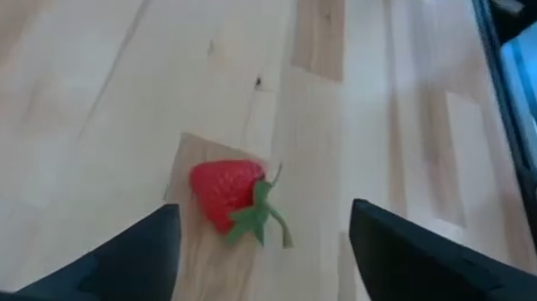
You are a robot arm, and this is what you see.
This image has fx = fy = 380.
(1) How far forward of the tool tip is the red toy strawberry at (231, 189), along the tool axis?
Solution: About 4.5cm, forward only.
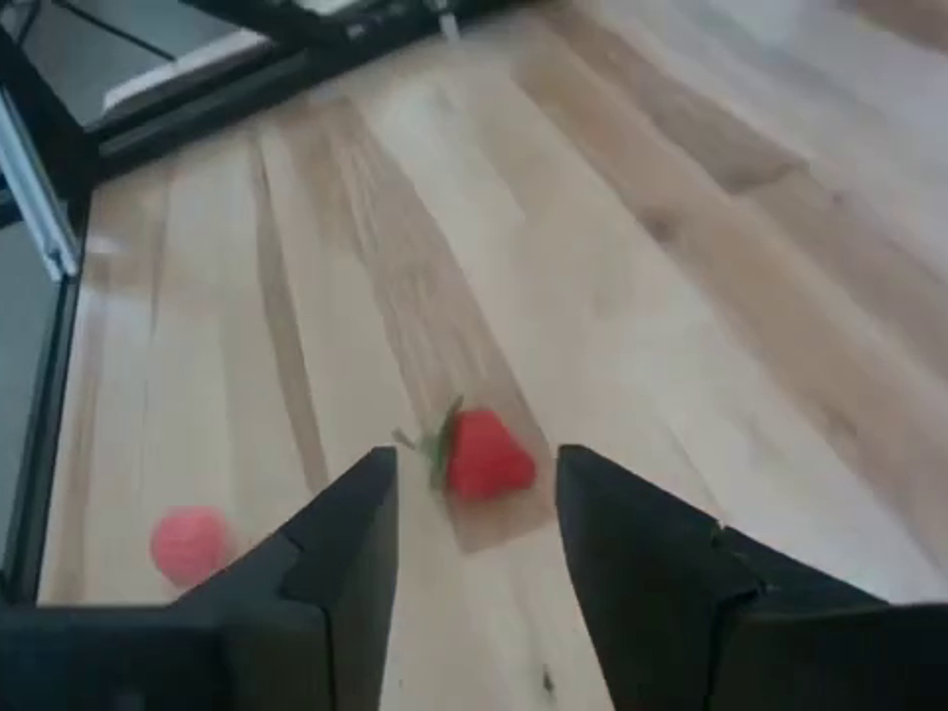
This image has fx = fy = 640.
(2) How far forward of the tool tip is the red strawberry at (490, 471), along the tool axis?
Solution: About 10.9cm, forward only.
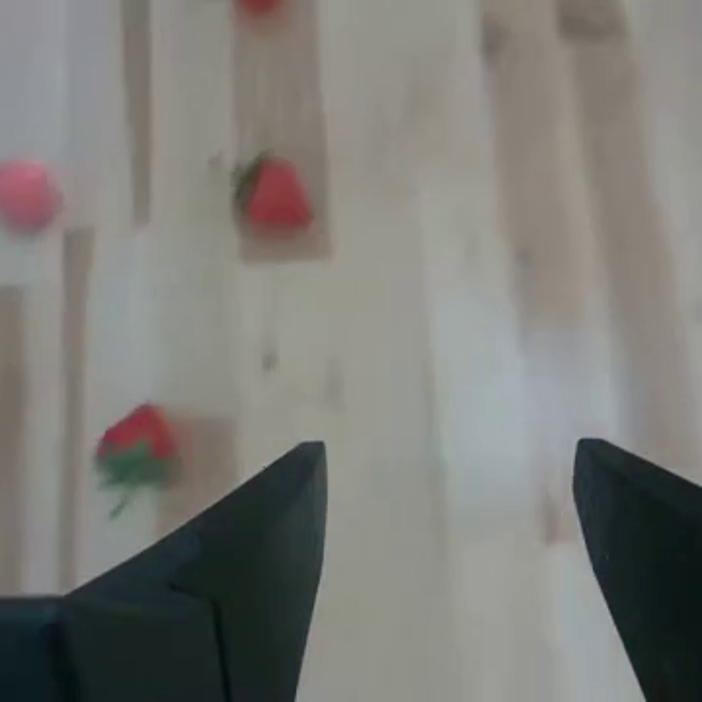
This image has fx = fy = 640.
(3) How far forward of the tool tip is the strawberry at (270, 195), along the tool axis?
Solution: About 20.8cm, forward only.
